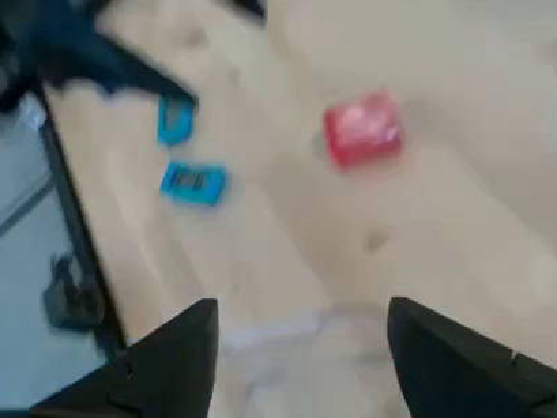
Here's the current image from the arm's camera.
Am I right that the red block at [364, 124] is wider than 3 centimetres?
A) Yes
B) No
A
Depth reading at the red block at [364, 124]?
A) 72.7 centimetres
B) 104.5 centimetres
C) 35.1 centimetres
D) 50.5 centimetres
C
